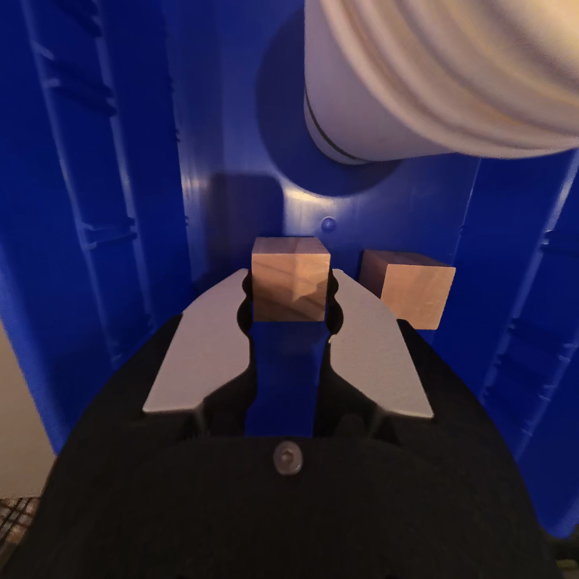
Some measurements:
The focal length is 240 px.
**Question:** what's the real distance pixel <75, 206> to the blue bin seen at <94, 188>
**Answer:** Just about 11 millimeters.

**Question:** what's the real distance pixel <286, 411> to the wooden cube seen at <289, 279>
**Answer:** Just about 141 millimeters.

**Question:** what's the real distance pixel <227, 562> to pixel <456, 494>
**Answer:** Just about 41 millimeters.

**Question:** what's the real distance pixel <82, 189> to pixel <271, 382>
**Answer:** Just about 171 millimeters.

**Question:** Check whether the distance from the camera to the blue bin seen at <94, 188> exceeds 50 millimeters.
**Answer:** Yes.

**Question:** which is deeper pixel <456, 494> or pixel <75, 206>
**Answer:** Pixel <75, 206> lies farther out.

**Question:** what depth is the wooden cube seen at <289, 279> at
**Answer:** The camera is 122 millimeters from the wooden cube seen at <289, 279>.

**Question:** I need to know: is pixel <286, 411> nearer the camera than pixel <82, 189> is?
**Answer:** No.

